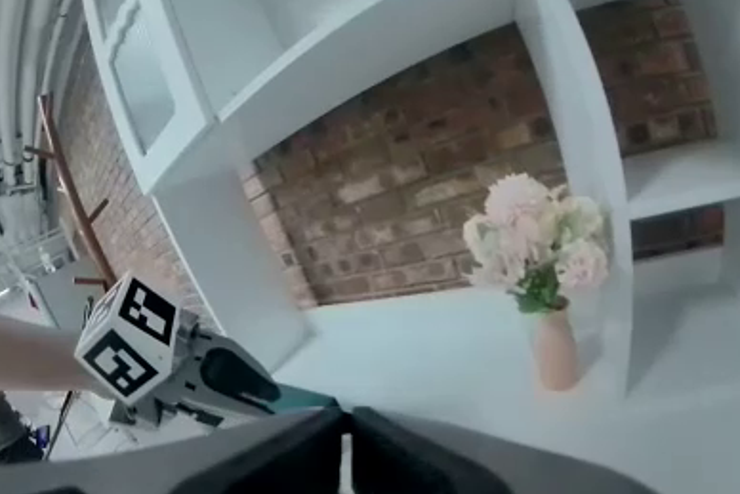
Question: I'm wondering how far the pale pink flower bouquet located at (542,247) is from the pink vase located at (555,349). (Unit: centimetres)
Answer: Approximately 18.9 cm.

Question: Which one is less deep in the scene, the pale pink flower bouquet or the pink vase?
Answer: The pale pink flower bouquet, by the look of it.

